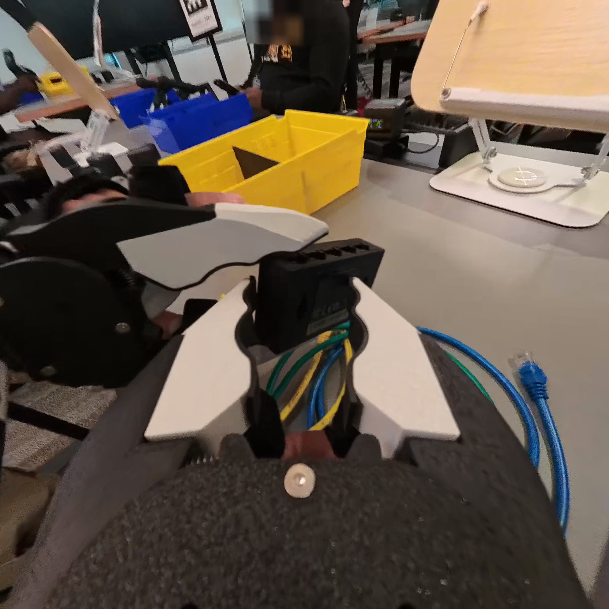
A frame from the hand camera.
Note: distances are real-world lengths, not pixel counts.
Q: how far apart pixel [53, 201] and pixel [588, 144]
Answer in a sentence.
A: Pixel [588, 144] lies at a distance from pixel [53, 201] of about 2591 mm.
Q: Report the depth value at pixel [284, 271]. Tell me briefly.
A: From the lens, pixel [284, 271] is about 120 mm away.
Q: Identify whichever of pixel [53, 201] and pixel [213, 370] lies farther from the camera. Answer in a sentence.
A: Seen from the camera, of pixel [53, 201] and pixel [213, 370] the further one is pixel [53, 201].
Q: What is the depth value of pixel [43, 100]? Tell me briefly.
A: Pixel [43, 100] lies at roughly 1340 mm from the camera.
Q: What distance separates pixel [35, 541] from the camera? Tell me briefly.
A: Pixel [35, 541] is at a depth of 190 mm.
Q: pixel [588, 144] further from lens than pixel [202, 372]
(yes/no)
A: yes
